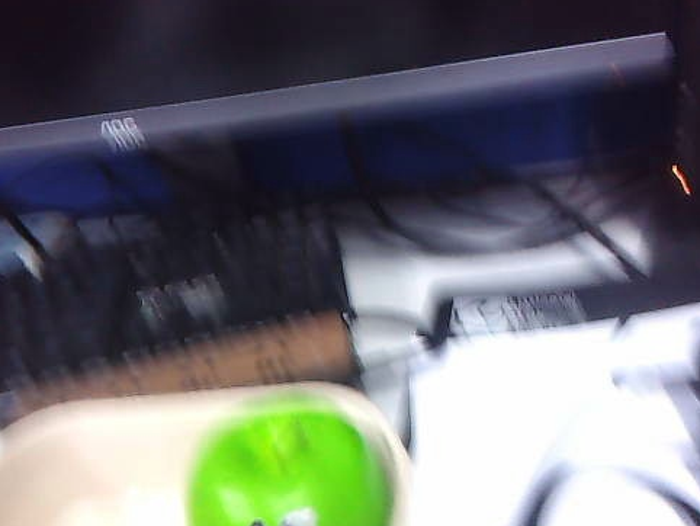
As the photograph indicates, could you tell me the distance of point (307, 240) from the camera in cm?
43.2

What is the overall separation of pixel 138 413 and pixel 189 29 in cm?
21.1

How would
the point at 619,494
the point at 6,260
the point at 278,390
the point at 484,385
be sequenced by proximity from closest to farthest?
the point at 619,494 < the point at 278,390 < the point at 484,385 < the point at 6,260

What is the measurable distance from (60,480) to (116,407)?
0.042 m

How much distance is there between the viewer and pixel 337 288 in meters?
0.391

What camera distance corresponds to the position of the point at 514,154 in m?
0.559

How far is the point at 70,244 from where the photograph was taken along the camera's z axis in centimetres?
48.0

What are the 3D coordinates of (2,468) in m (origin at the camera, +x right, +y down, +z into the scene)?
(-0.155, 0.092, 0.290)

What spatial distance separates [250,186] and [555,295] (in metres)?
0.248

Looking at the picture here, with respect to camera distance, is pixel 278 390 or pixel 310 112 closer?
pixel 278 390

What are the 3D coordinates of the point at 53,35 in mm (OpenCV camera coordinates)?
(-171, -131, 379)

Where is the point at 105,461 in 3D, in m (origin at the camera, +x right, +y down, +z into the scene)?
(-0.119, 0.096, 0.318)

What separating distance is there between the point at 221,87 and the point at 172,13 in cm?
4.7

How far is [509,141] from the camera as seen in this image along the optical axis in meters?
0.554

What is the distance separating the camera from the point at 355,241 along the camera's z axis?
0.515 m

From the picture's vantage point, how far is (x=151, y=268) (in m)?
0.441

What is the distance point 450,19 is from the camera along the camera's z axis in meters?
0.356

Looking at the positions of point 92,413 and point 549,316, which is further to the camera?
point 549,316

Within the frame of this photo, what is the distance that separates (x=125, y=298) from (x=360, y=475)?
24.3cm

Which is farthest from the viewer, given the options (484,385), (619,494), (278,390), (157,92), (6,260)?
(6,260)

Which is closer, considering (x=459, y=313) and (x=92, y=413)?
(x=92, y=413)

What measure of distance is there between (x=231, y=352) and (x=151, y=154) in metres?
0.210

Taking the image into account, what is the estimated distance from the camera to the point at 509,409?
34.4 centimetres
